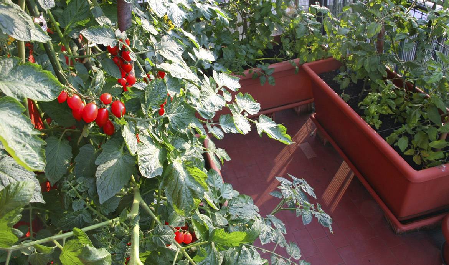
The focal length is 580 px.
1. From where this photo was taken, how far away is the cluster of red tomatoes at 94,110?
1.19 m.
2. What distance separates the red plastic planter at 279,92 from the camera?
2.58 m.
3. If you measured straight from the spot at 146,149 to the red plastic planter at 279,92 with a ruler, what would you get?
1.45 m.
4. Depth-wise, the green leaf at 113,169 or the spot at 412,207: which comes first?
The green leaf at 113,169.
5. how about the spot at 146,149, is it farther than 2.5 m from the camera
No.
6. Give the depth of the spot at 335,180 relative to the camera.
2.31 m.
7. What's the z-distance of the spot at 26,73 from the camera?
1.08 m.
